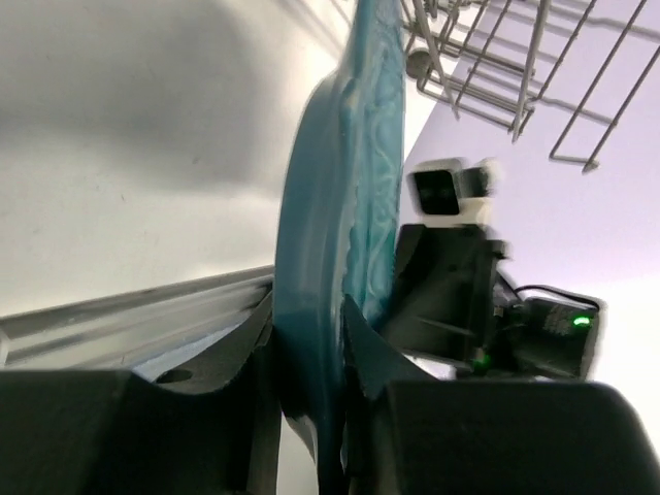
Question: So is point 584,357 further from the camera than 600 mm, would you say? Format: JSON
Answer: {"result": false}

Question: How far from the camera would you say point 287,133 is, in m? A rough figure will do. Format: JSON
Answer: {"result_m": 0.37}

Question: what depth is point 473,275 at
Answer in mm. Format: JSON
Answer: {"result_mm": 283}

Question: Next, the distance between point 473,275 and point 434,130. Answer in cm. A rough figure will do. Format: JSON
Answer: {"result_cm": 57}

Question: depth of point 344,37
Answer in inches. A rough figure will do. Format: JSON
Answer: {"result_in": 14}

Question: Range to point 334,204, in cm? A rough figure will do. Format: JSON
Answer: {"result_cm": 10}

